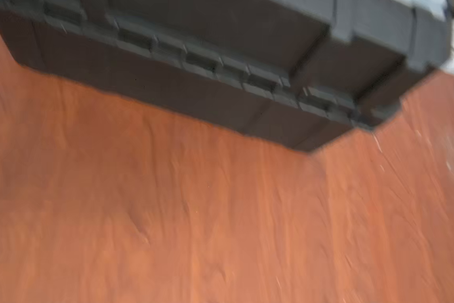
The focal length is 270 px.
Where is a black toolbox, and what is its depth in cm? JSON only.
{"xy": [239, 29], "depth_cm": 21.0}
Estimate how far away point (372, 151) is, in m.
0.397
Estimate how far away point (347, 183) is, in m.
0.367
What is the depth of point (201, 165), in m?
0.321
